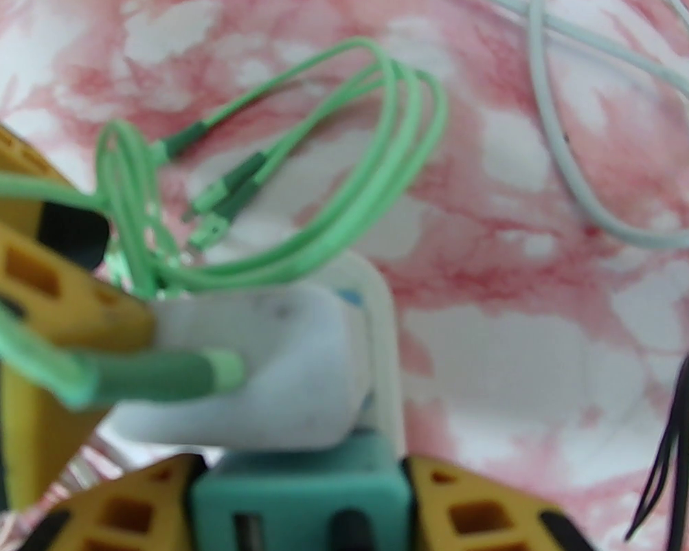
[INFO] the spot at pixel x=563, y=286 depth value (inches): 5.8
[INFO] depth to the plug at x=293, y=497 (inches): 2.6
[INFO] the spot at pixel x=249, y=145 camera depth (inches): 6.5
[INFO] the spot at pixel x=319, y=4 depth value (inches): 6.7
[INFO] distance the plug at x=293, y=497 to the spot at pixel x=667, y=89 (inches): 8.2
